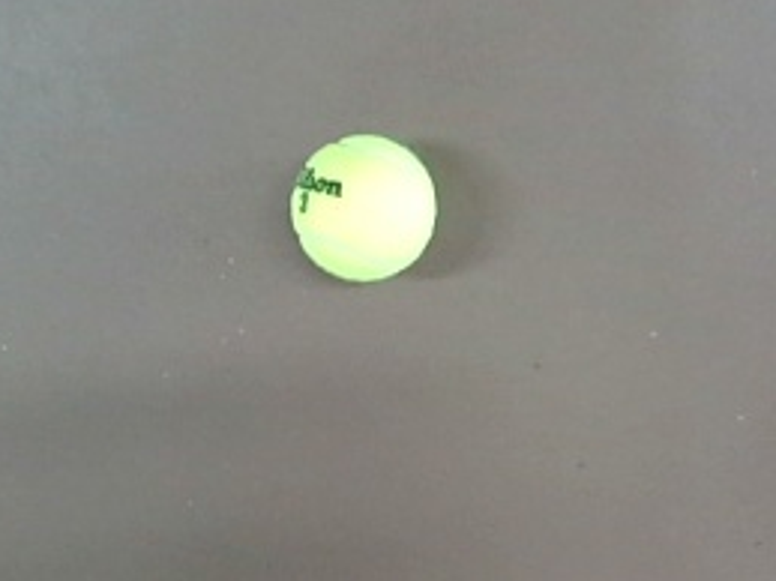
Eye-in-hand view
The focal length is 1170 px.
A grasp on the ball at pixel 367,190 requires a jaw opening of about 66 mm.
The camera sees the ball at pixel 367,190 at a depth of 527 mm.
